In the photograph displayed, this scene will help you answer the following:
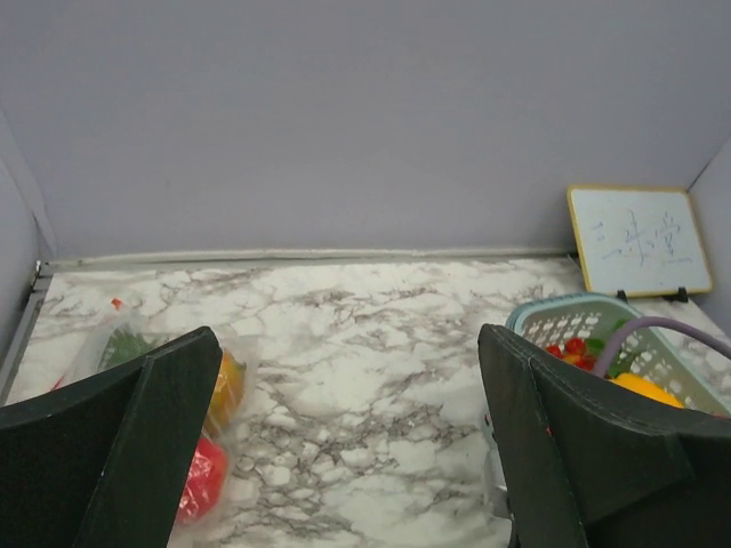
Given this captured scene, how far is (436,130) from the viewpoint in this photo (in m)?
0.68

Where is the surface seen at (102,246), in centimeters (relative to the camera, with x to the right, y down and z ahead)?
(-41.3, -5.3, 68.6)

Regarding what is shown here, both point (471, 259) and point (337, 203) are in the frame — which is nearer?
point (337, 203)

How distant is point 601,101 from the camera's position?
2.311ft

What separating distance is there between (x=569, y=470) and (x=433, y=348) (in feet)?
1.91

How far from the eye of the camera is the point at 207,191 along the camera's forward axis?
2.171 ft

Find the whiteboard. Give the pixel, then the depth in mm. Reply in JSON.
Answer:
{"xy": [637, 241], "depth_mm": 833}

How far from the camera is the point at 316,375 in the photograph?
0.59 metres

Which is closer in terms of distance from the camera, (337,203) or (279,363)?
(279,363)

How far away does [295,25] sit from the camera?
53.1 cm

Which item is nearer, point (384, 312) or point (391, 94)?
point (391, 94)

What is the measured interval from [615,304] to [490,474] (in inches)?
12.86

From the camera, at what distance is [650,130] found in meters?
0.77

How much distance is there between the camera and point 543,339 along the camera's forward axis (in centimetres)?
54.2

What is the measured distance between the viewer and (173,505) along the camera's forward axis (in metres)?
0.11

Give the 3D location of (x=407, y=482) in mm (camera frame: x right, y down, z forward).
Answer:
(43, 230, 508)

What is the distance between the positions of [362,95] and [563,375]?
23.03 inches

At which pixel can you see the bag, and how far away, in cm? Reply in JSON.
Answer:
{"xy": [232, 385], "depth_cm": 50.1}

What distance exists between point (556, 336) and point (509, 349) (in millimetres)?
464
